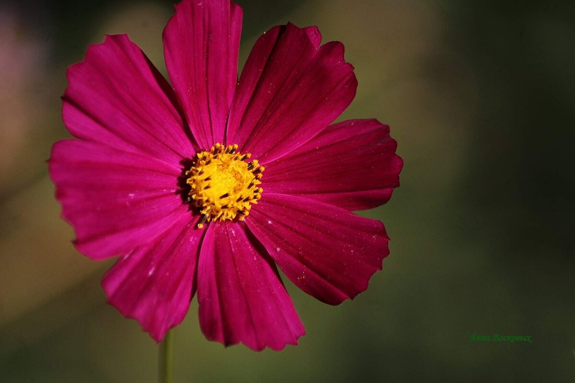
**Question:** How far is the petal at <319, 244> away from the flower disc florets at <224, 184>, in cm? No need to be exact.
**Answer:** About 2 centimetres apart.

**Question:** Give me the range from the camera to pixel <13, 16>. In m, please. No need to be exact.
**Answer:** It's roughly 0.19 metres from the lens.

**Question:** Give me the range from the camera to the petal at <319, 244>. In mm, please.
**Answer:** The petal at <319, 244> sits about 151 millimetres away.

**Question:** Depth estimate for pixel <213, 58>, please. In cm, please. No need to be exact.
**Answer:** Roughly 15 centimetres from the viewpoint.

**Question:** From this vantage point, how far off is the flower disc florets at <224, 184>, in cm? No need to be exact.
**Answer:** Approximately 15 centimetres.

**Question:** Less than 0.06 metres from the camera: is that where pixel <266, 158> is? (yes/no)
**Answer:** No

